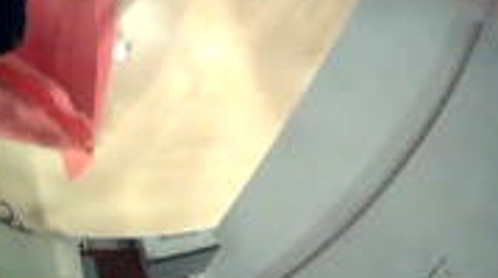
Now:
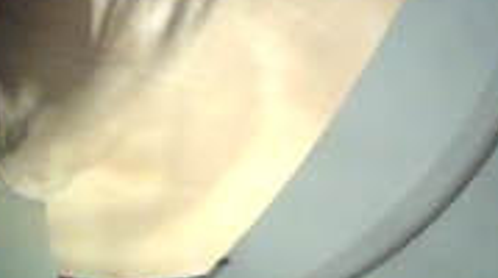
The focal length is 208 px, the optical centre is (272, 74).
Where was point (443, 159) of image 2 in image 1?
[383, 150]
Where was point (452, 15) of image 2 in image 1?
[391, 44]
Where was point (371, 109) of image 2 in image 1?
[330, 113]
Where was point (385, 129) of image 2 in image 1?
[340, 128]
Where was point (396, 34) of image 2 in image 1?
[349, 57]
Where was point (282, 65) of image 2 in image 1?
[268, 96]
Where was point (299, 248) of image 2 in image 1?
[279, 228]
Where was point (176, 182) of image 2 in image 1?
[225, 143]
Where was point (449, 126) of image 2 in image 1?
[386, 125]
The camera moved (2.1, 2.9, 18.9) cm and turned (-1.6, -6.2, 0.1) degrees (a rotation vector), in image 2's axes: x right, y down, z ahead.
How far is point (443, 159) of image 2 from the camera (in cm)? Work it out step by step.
Same point in image 1: (383, 150)
Lens distortion: too large to triangulate
Estimated depth ≈ 38.4 cm
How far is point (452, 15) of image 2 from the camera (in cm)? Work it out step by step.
Same point in image 1: (391, 44)
Lens distortion: too large to triangulate
Estimated depth ≈ 41.7 cm
